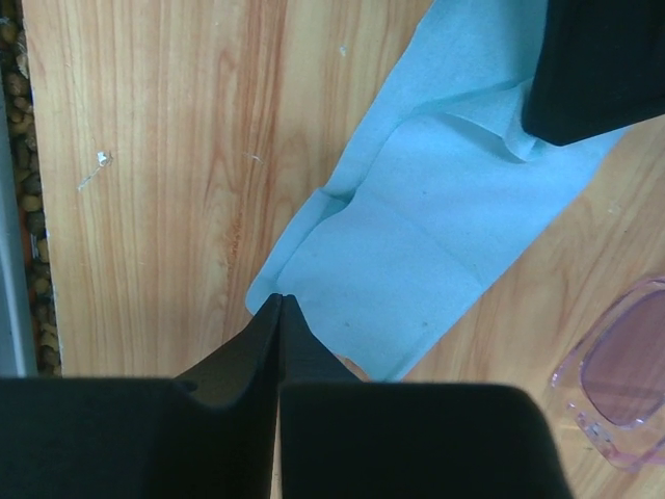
Whether the light blue cloth near (448, 187) is to the gripper's right. Write 1 for yes and 0 for no.
Answer: 1
